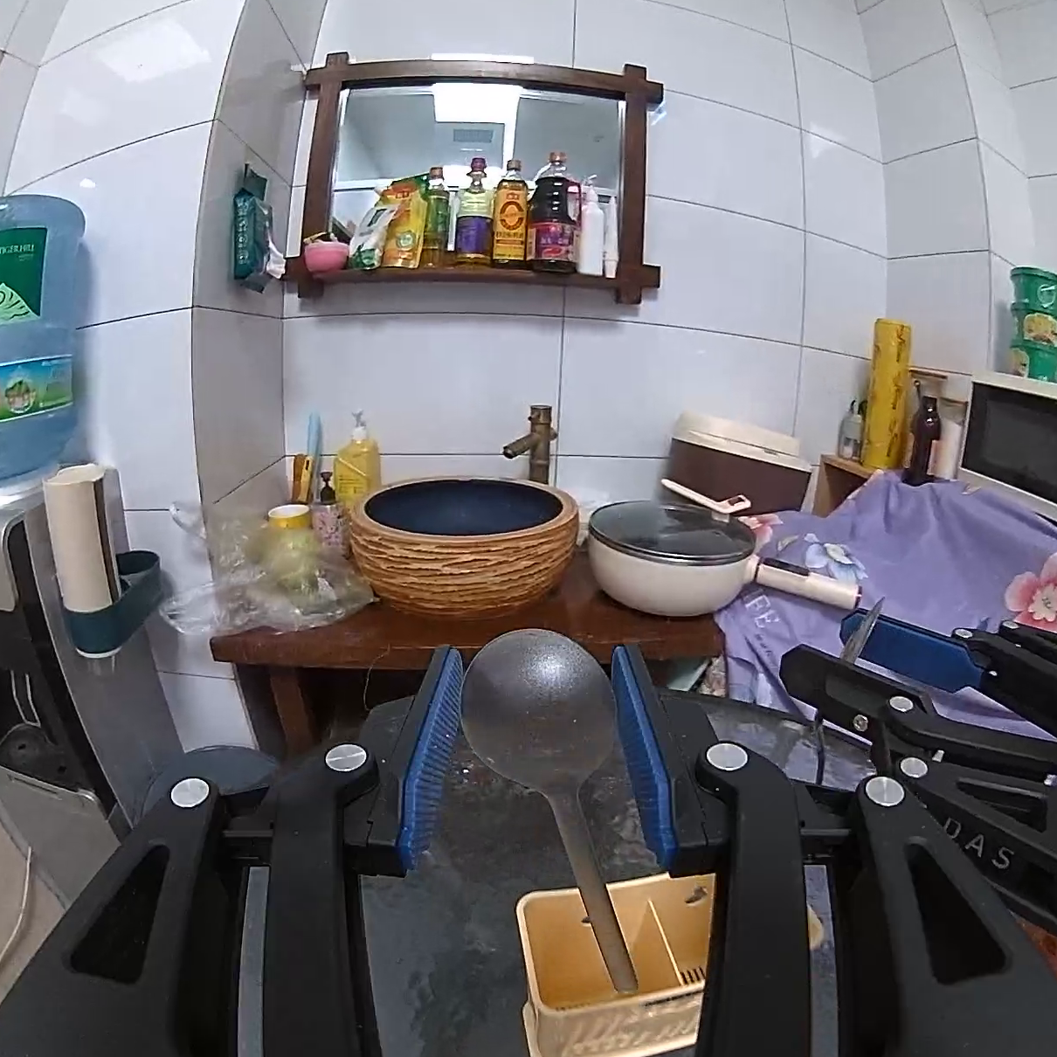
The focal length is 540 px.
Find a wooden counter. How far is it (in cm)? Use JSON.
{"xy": [454, 631], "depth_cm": 76.8}
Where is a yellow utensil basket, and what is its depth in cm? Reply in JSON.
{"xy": [555, 936], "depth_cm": 22.1}
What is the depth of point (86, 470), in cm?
48.4
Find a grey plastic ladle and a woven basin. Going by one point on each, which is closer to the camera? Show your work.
Grey plastic ladle: pixel (542, 709), depth ≈ 11.1 cm
Woven basin: pixel (465, 543), depth ≈ 72.3 cm
Depths: 11.1 < 72.3
Closer to the camera: grey plastic ladle
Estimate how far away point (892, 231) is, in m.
1.05
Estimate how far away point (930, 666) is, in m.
0.14
